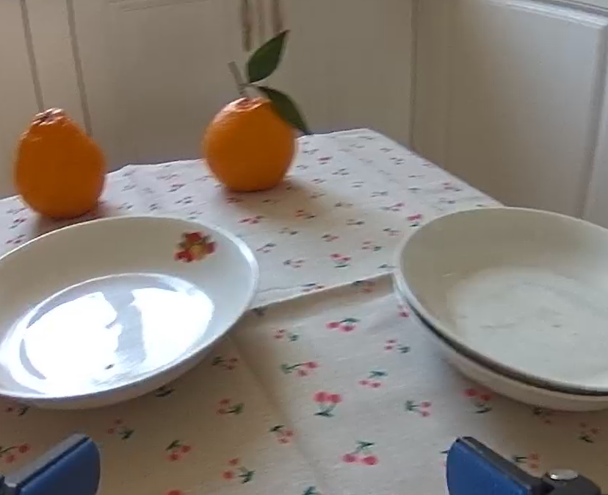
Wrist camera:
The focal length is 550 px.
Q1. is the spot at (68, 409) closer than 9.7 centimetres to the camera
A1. No

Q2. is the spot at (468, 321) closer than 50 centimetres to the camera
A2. Yes

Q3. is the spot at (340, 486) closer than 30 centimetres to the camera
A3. Yes

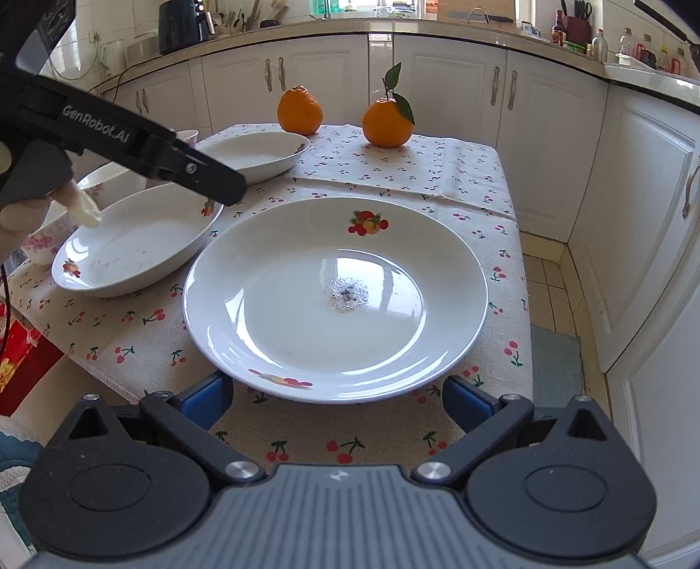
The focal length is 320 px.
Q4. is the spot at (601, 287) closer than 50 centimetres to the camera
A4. No

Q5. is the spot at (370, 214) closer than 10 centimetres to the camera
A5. No

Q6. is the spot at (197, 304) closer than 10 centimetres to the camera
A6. No

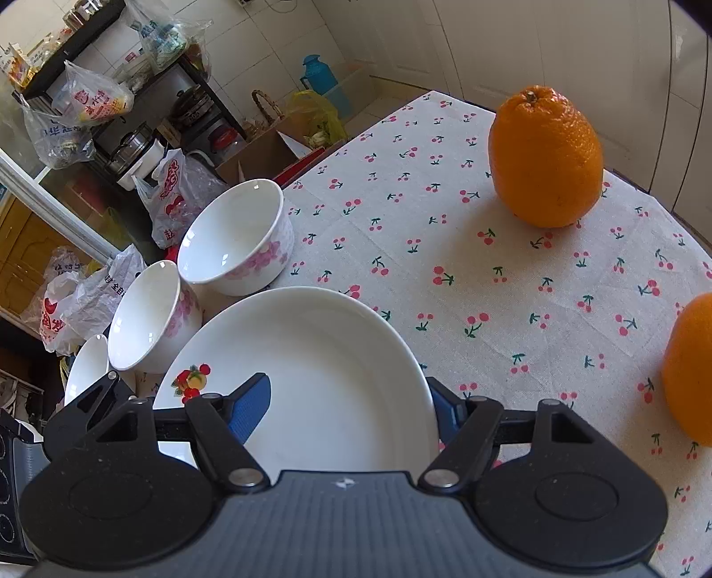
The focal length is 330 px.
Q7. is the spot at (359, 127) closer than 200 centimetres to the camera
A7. Yes

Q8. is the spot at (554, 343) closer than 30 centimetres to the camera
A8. Yes

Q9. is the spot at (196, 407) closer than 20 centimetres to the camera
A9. Yes

